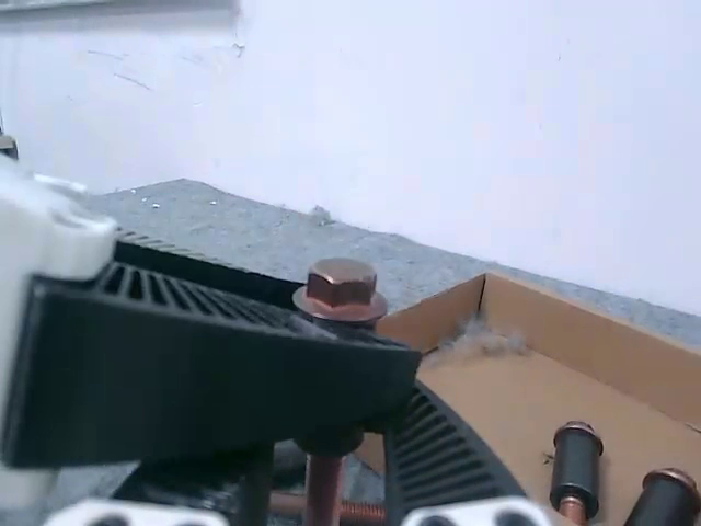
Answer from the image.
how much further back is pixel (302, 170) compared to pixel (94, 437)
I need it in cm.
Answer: About 56 cm
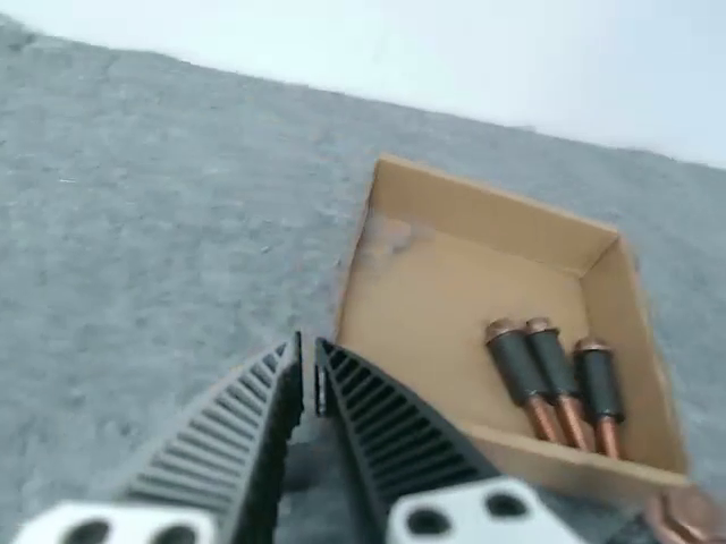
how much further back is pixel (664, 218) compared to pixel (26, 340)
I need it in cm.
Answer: About 17 cm
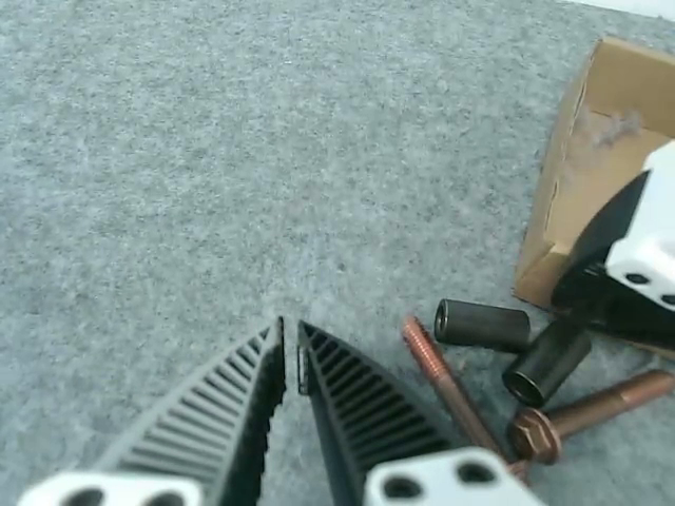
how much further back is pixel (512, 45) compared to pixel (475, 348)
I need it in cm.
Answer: About 11 cm
